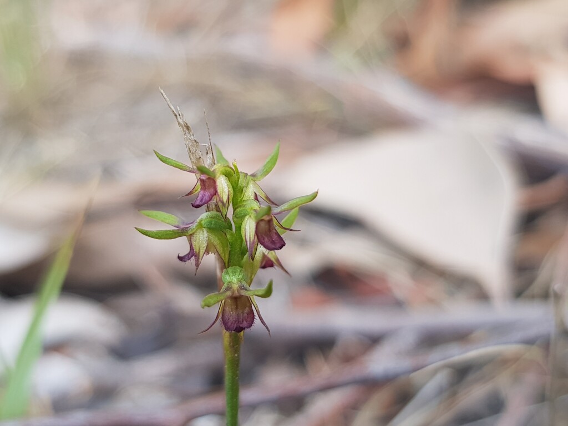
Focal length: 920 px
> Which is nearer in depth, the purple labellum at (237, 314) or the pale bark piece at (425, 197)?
the purple labellum
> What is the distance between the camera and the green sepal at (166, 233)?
8.5 cm
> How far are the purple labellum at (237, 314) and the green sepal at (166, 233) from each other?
1.0 cm
